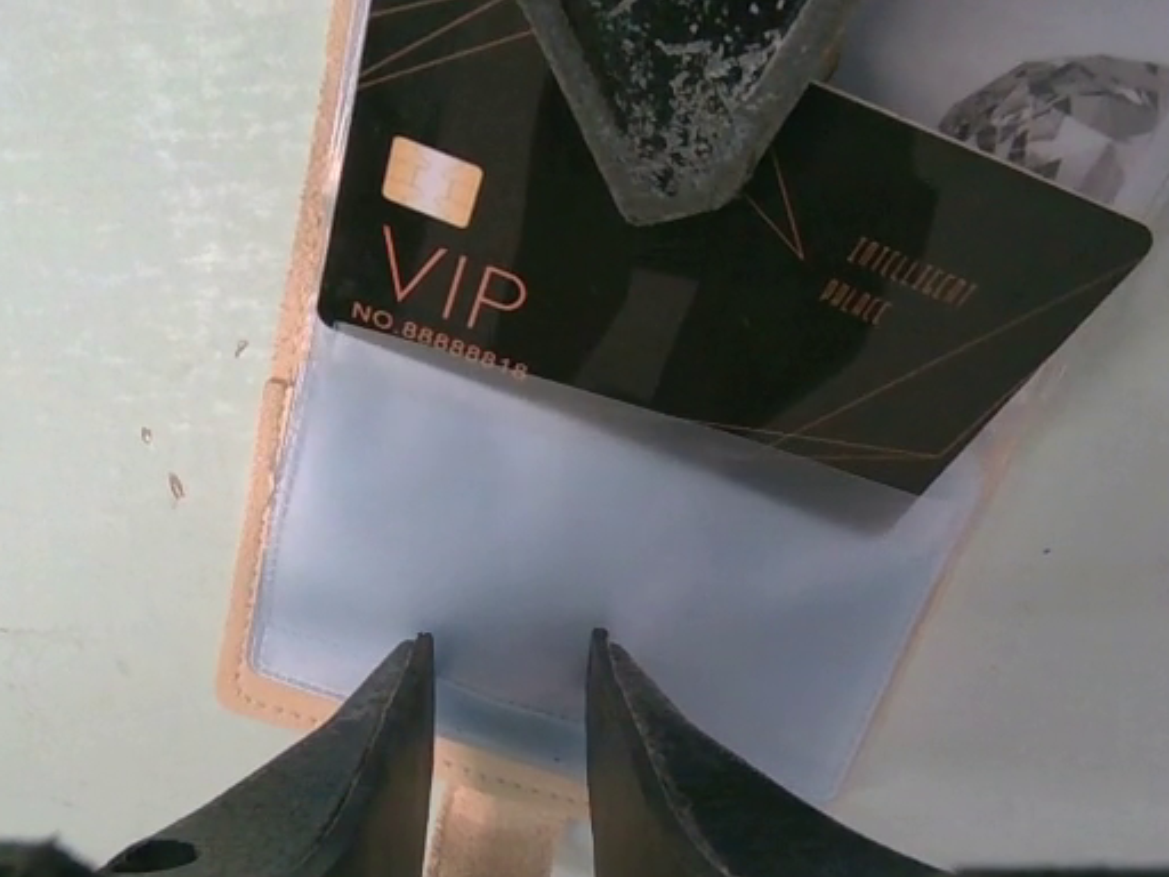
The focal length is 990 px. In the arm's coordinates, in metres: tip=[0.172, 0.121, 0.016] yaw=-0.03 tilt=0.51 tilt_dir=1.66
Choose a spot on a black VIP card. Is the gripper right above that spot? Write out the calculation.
Black VIP card: at (827, 318)
Spot straight below the gripper: (510, 637)
Gap right in the picture ≈ 0.039 m
Gap up in the picture ≈ 0.053 m
Picture right, in the arm's axes = (cos(yaw), sin(yaw)) = (cos(-0.03), sin(-0.03)) = (1.000, -0.030)
Picture up, in the arm's axes = (-sin(yaw), cos(yaw)) = (0.030, 1.000)
Move = gap right × picture right + gap up × picture up = 0.039 × (1.000, -0.030) + 0.053 × (0.030, 1.000) = (0.041, 0.052) m
New position = tip + move = (0.172, 0.121) + (0.041, 0.052) = (0.213, 0.173) m
Length of the move = √(0.041² + 0.052²) = 0.066 m
Lined up (within 0.02 m)? 0.066 ≥ 0.02, so no
